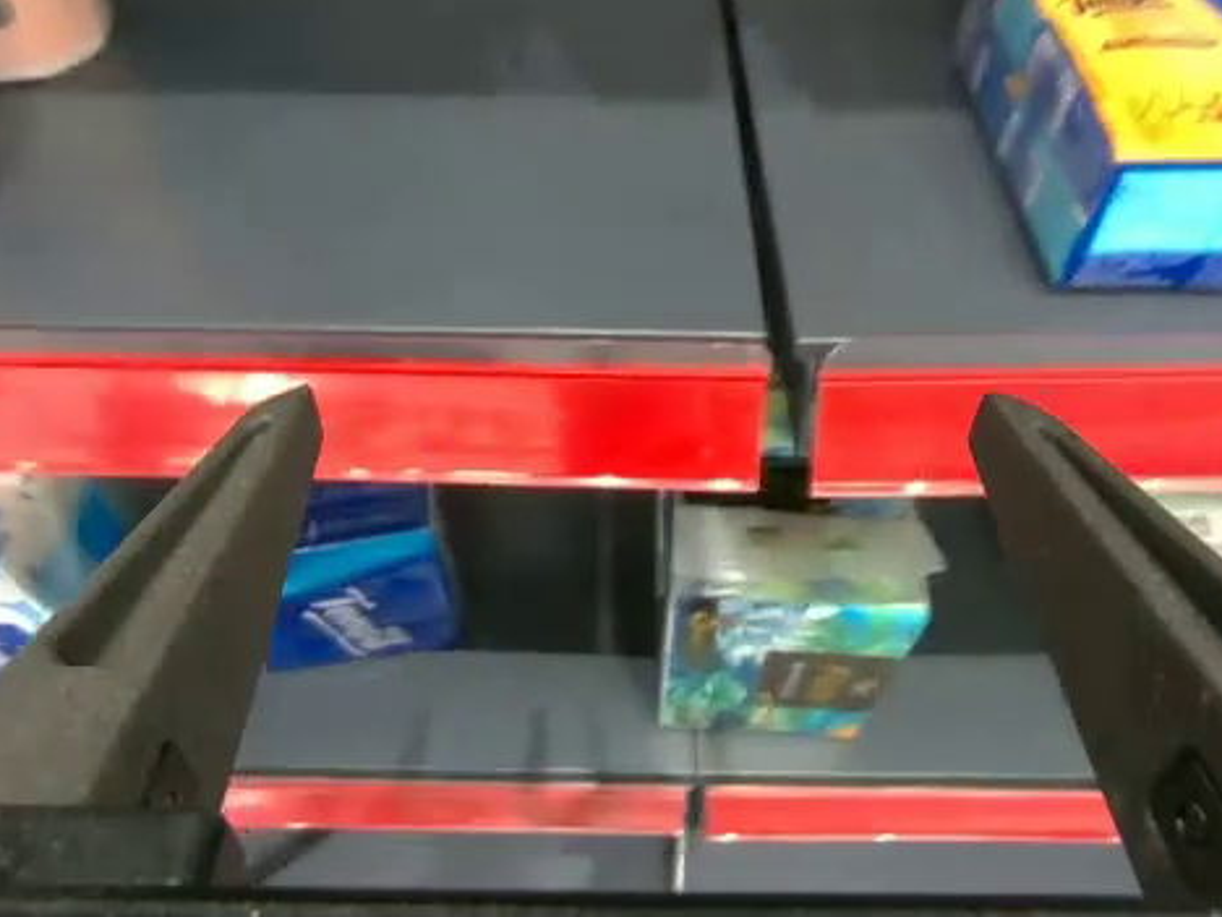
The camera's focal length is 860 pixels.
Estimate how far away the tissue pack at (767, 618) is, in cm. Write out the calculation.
Actual size ≈ 13.4 cm
Endpoints: (669, 612), (924, 628)
Size in pixels = √((924 - 669)² + (628 - 612)²) = 256 px
Depth = focal length × actual size / size in pixels = 860 × 13.4 / 256 = 45.0 cm
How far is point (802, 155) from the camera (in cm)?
31.1
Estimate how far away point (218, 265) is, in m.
0.279
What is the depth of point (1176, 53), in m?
0.250
